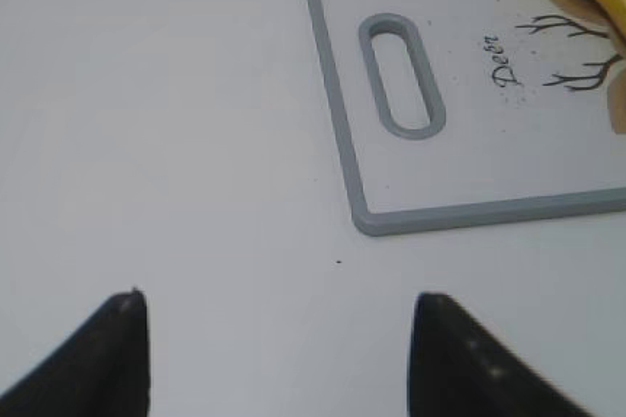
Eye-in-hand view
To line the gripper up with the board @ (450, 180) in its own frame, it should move 102 millimetres right and 83 millimetres down.
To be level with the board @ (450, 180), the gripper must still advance 276 millimetres.
